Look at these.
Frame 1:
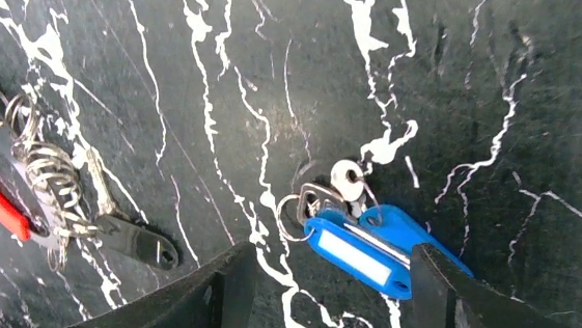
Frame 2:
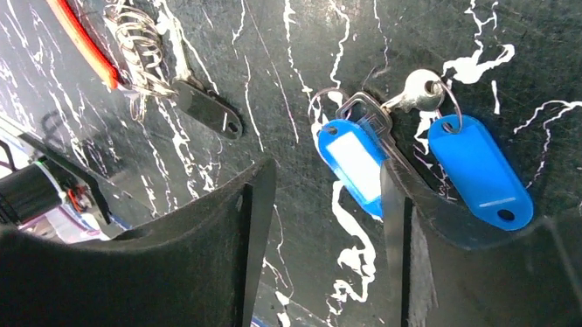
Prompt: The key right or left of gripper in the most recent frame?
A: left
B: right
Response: B

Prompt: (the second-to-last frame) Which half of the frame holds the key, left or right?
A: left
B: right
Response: A

